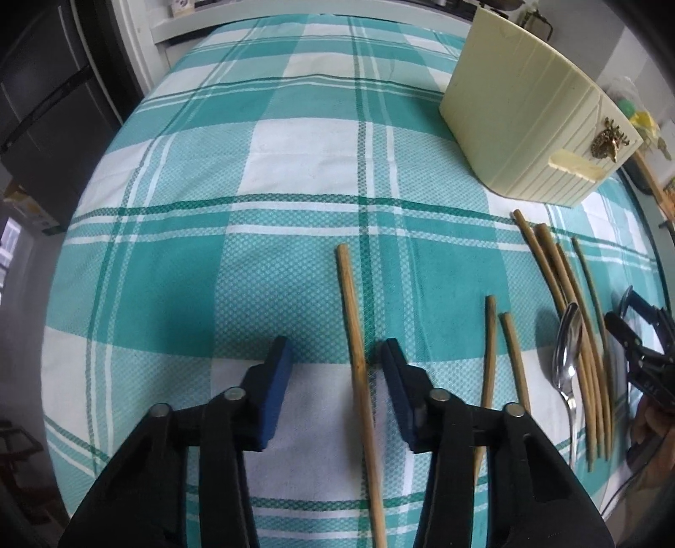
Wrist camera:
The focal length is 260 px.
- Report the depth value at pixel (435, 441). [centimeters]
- About 6 cm.
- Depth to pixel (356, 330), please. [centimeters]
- The depth is 13 cm.
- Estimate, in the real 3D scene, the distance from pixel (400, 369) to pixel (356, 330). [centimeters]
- Close to 4 cm.
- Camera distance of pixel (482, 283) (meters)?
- That's 0.14 m.
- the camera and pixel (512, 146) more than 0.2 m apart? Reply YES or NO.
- NO
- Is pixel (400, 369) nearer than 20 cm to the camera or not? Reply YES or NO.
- YES
